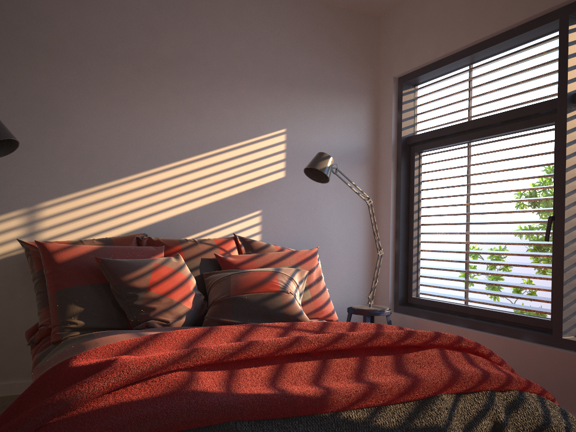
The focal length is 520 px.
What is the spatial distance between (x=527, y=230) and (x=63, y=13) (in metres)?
3.28

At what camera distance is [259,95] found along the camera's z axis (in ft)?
13.2

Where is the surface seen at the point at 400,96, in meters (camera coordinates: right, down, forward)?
(0.92, -0.98, 4.31)

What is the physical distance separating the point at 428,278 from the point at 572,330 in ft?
4.20

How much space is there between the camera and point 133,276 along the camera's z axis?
9.14 ft

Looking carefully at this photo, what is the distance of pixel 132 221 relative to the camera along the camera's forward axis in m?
3.57

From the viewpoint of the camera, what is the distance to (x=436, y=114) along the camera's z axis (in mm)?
4097

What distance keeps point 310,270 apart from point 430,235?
1.22 metres

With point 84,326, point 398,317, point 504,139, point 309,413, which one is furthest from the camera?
point 398,317

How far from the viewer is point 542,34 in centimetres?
326

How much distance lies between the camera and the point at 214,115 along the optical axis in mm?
3848

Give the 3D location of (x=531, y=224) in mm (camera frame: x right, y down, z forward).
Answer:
(1534, 56, 3259)

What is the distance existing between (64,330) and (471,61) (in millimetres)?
3176

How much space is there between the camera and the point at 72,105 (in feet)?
11.2

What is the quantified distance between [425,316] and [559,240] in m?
1.27

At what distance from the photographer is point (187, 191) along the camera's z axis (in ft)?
12.3

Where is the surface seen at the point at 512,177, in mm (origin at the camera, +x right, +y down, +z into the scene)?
(1471, -253, 3411)

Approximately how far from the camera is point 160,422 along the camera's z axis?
4.69 ft

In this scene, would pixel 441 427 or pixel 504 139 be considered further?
pixel 504 139

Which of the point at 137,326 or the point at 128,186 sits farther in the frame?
the point at 128,186

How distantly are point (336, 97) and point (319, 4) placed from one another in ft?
2.43

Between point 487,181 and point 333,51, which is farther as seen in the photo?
point 333,51

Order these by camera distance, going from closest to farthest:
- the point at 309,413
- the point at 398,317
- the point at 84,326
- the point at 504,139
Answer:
the point at 309,413
the point at 84,326
the point at 504,139
the point at 398,317
